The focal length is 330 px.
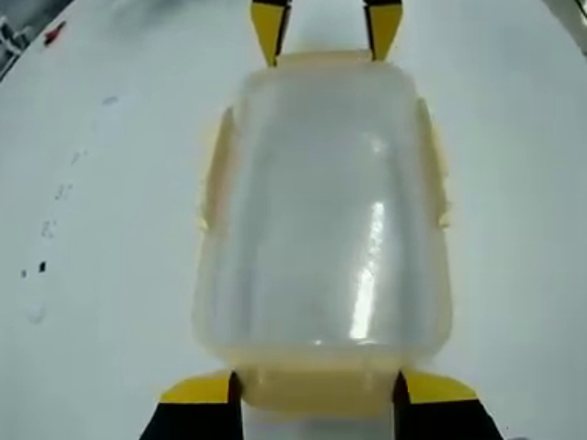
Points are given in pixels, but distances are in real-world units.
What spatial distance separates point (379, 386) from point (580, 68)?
434 millimetres

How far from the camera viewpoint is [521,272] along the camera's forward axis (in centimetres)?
18.1

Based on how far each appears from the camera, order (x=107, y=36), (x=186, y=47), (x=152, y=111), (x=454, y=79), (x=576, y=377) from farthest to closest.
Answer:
(x=107, y=36) → (x=186, y=47) → (x=152, y=111) → (x=454, y=79) → (x=576, y=377)

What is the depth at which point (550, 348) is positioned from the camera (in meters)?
0.154

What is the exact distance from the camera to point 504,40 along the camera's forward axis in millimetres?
286

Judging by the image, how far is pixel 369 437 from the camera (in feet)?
0.510

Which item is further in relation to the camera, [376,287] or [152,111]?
[152,111]

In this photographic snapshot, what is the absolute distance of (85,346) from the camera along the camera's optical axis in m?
0.205

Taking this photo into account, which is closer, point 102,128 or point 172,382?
point 172,382

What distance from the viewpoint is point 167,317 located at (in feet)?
0.679

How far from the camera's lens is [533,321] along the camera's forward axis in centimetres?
16.5

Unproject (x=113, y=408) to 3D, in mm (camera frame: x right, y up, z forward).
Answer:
(-132, -134, 181)

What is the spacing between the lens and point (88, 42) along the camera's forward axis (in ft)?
1.470

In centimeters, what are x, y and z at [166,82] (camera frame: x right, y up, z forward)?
(-14.4, 15.2, 32.4)

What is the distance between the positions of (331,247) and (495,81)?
0.788 feet

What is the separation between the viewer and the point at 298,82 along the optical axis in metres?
0.241

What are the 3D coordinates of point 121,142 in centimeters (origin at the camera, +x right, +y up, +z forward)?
(-17.5, 7.7, 29.3)

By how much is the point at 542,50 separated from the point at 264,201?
38.2 centimetres

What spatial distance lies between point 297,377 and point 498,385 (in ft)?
0.449

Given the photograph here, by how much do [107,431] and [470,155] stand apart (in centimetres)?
34.8

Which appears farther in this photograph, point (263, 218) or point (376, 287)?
point (263, 218)

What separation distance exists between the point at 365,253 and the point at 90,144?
307 mm

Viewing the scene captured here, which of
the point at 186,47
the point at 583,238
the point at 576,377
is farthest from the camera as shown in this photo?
the point at 186,47
